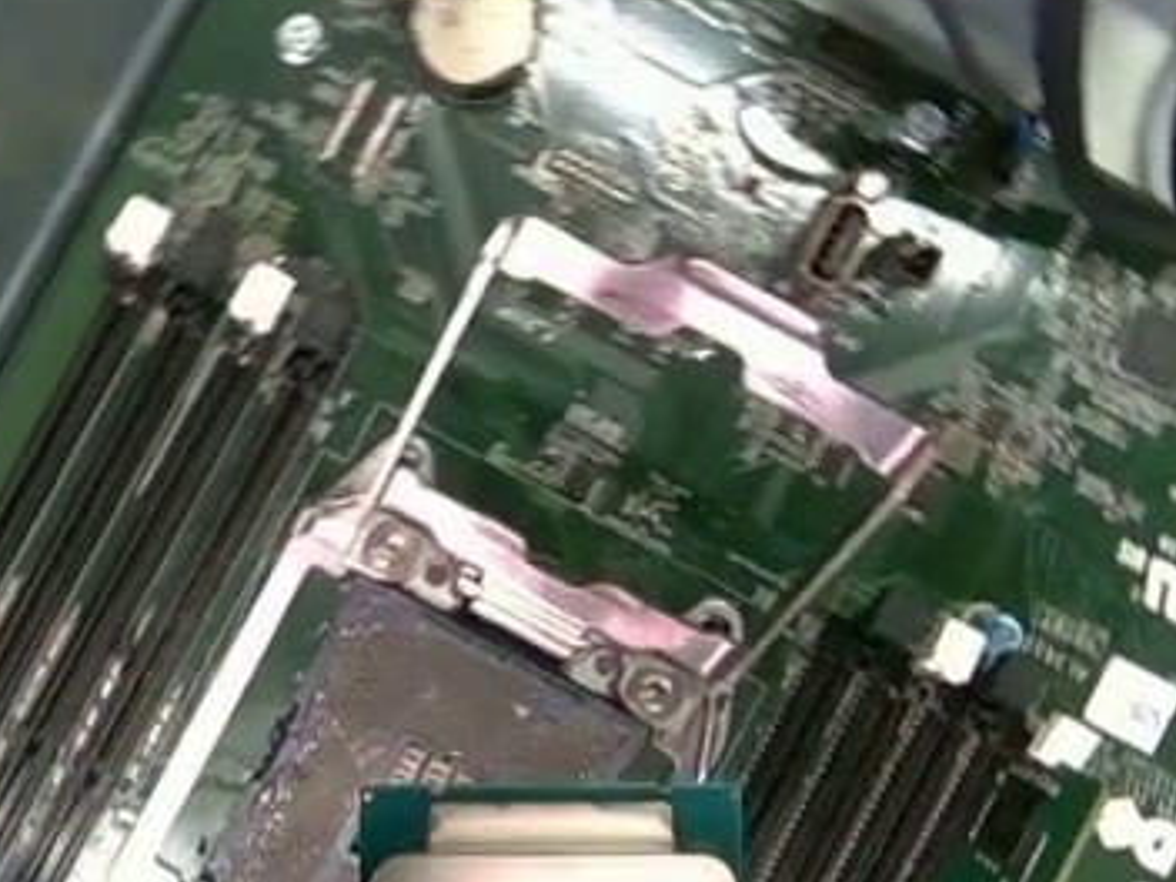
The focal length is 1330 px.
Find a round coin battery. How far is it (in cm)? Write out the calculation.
Location: (476, 25)
Edge pixels: (405, 31), (539, 31)
Size in pixels = 539 - 405 = 134 px
Actual size ≈ 2.1 cm
Distance from the camera = focal length · actual size / size in pixels = 1330 · 2.1 / 134 = 20.8 cm
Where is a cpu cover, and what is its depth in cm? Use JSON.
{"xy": [689, 299], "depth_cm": 21.2}
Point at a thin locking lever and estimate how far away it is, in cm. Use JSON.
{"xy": [863, 529], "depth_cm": 21.1}
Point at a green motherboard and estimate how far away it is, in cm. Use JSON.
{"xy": [1154, 469], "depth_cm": 21.4}
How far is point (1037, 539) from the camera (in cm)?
21.3
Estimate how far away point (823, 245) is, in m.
0.203
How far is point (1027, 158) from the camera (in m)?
0.215
